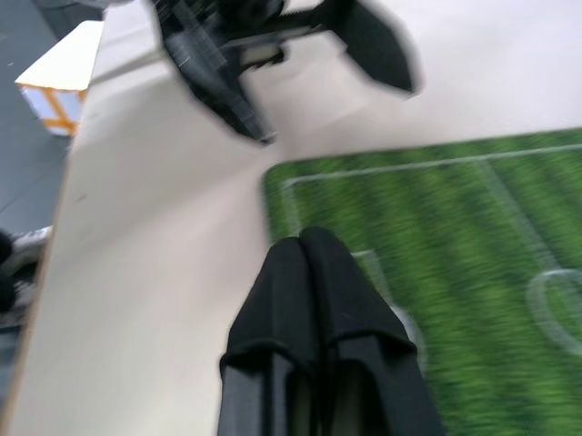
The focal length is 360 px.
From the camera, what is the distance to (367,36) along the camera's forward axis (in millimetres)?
175

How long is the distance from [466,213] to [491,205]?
0.56 inches

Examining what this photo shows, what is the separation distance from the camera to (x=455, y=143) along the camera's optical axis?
0.644ft

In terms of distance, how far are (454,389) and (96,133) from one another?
234 mm

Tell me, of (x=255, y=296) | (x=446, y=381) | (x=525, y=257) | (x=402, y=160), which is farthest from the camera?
(x=402, y=160)

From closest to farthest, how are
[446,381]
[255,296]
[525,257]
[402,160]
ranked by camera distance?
1. [255,296]
2. [446,381]
3. [525,257]
4. [402,160]

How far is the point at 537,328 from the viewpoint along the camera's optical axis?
0.14 metres

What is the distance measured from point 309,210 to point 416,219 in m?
0.05

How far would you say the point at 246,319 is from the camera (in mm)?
66

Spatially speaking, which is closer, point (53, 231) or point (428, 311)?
point (428, 311)

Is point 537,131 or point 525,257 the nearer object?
point 525,257

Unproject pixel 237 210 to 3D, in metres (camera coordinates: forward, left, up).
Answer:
(0.176, 0.023, 0.004)

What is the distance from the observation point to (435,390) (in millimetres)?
123

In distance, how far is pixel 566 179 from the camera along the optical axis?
17.8 cm

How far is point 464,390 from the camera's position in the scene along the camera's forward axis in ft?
0.40

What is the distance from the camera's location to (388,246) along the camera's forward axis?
0.16 metres

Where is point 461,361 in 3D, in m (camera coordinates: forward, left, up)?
(0.128, -0.063, -0.052)

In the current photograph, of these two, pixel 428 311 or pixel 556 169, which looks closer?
pixel 428 311

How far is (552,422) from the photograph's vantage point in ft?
0.38

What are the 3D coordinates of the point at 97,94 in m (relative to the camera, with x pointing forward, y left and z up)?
(0.256, 0.135, 0.089)

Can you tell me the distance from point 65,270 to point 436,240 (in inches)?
6.64

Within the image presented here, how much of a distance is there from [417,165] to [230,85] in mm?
105

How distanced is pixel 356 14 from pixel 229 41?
0.236ft
